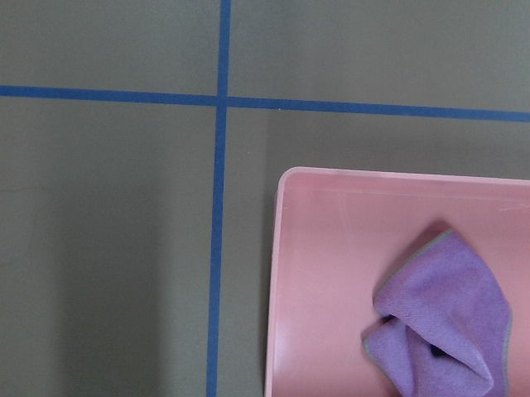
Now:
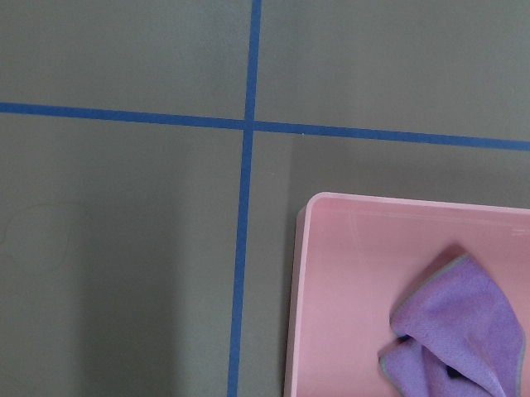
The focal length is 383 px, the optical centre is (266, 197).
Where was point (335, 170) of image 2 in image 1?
[314, 147]
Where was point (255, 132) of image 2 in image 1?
[228, 109]
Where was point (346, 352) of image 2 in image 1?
[329, 334]
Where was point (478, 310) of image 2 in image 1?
[462, 287]
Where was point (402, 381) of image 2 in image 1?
[386, 362]
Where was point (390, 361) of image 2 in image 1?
[373, 342]
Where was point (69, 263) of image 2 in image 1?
[37, 251]
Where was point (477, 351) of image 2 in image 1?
[461, 329]
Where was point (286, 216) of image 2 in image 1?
[264, 196]
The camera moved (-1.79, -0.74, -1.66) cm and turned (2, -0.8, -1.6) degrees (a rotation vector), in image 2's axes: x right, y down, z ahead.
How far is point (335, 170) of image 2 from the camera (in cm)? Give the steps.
Same point in image 1: (314, 147)
Lens distortion: small
With the camera's turn undone = (314, 147) rotated by (-2, 0.8, 1.6) degrees = (320, 162)
Parallax in x = 320 - 335 = -15 px
Pixels from centre = 320 - 266 = 54 px
Depth = (focal length · move right - pixels from centre · move ahead) / parallax = (383 · (-1.79) - 54 · (-1.66)) / (-15) = (-685.57 - (-89.64)) / (-15) = -595.93 / (-15) = 39.7 cm
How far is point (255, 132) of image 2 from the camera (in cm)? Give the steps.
Same point in image 1: (228, 109)
Lens distortion: small
With the camera's turn undone = (228, 109) rotated by (-2, 0.8, 1.6) degrees = (236, 122)
Parallax in x = 236 - 255 = -19 px
Pixels from centre = 236 - 266 = -30 px
Depth = (focal length · move right - pixels from centre · move ahead) / parallax = (383 · (-1.79) - (-30) · (-1.66)) / (-19) = (-685.57 - 49.8) / (-19) = -735.37 / (-19) = 38.7 cm
